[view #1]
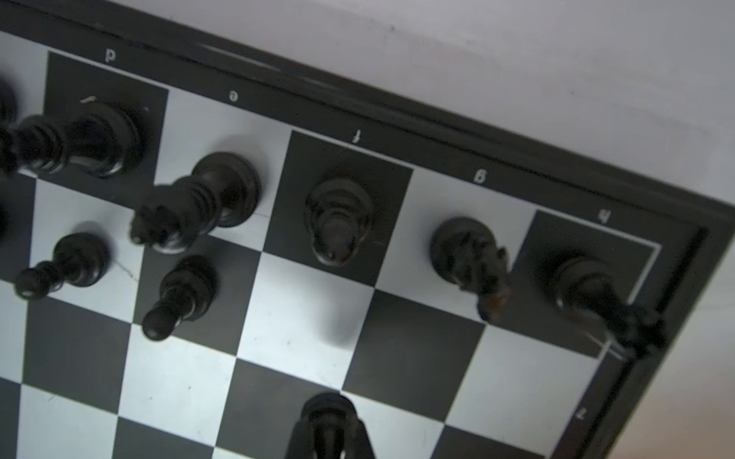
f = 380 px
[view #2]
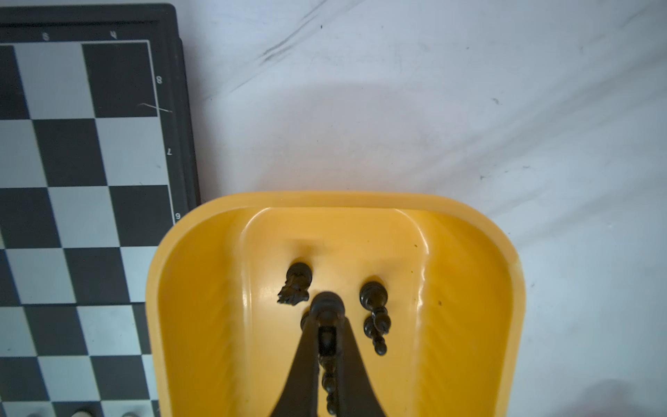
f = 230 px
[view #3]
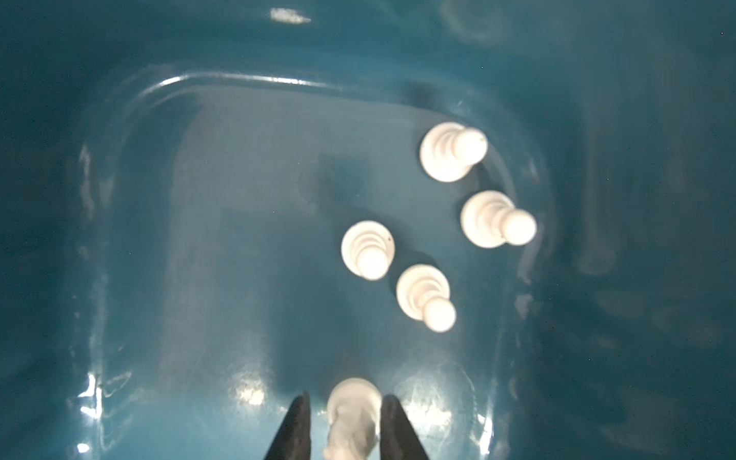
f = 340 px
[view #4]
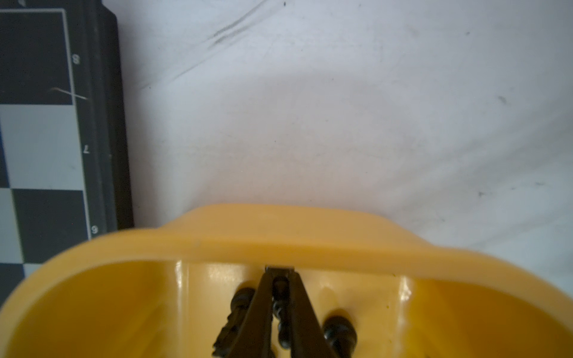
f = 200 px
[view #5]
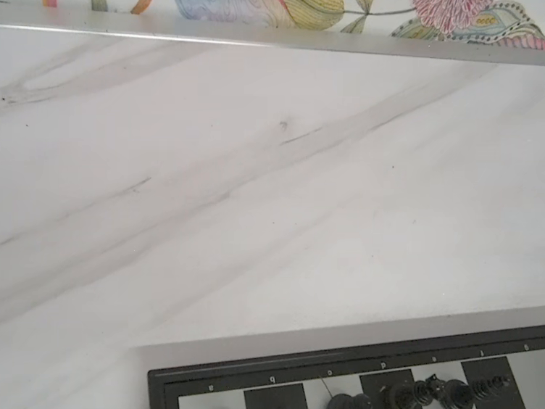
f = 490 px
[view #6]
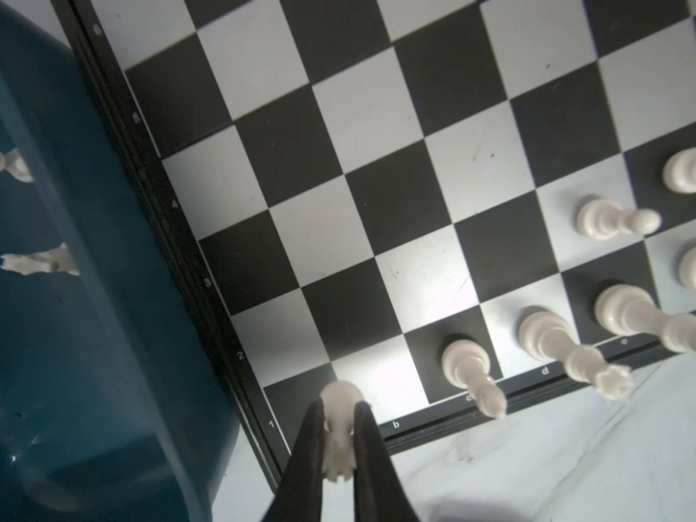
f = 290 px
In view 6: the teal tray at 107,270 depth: 90 millimetres
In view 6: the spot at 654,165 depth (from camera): 121 millimetres
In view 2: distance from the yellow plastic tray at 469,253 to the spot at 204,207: 127 millimetres
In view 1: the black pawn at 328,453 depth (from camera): 86 millimetres
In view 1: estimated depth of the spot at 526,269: 116 millimetres
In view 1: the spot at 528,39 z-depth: 120 millimetres
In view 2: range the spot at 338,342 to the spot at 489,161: 144 millimetres
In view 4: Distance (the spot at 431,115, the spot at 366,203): 52 millimetres
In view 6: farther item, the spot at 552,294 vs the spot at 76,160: the spot at 552,294
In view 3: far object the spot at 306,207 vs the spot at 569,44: the spot at 306,207
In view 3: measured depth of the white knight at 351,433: 91 millimetres
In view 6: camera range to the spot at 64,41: 134 millimetres
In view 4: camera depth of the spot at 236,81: 103 millimetres
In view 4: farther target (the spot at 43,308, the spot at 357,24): the spot at 357,24
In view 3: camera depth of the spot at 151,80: 94 millimetres
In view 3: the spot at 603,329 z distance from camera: 87 millimetres
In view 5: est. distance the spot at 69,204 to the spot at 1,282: 63 millimetres
